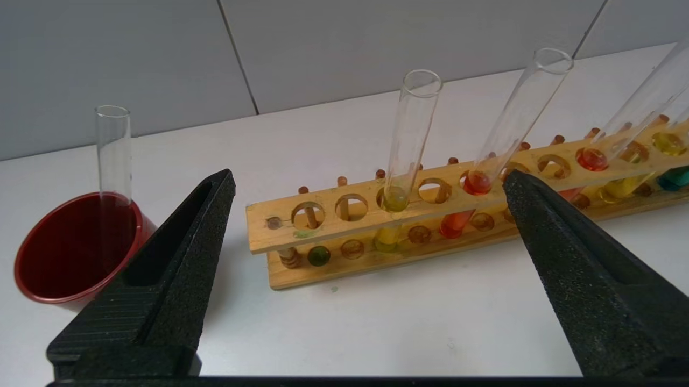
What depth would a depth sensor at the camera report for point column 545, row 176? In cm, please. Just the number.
25.4
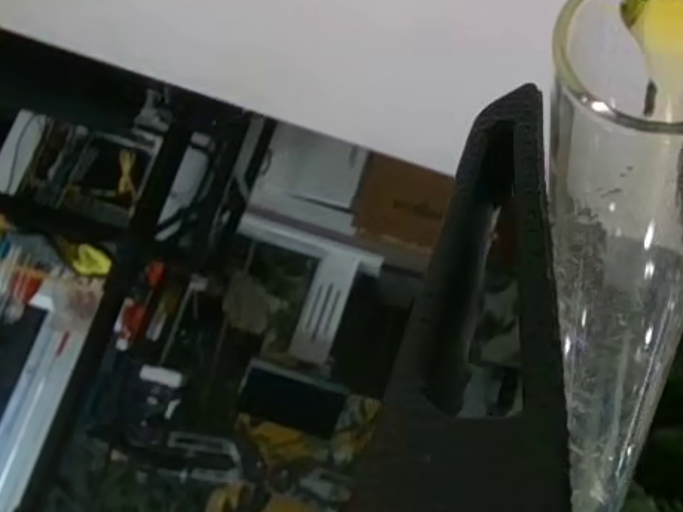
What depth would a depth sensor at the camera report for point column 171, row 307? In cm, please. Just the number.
221.6
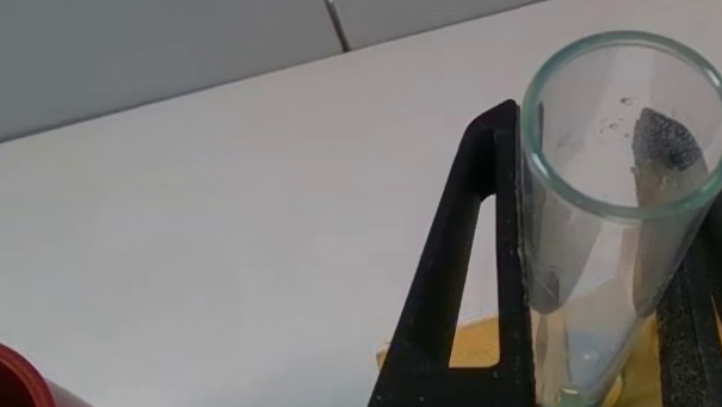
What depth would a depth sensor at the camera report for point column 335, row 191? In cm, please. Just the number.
32.7
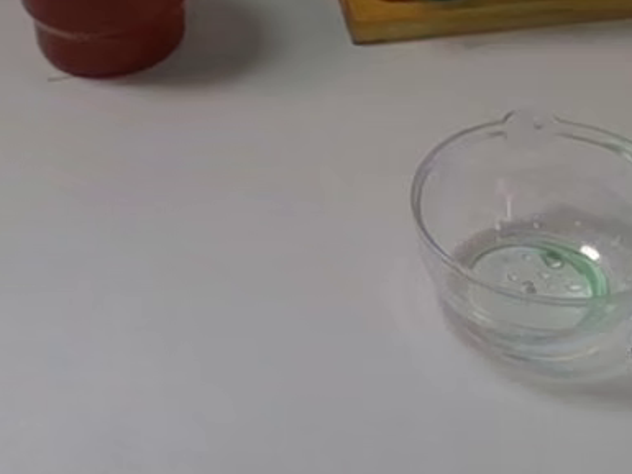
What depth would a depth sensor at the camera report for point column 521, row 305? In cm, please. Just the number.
34.7
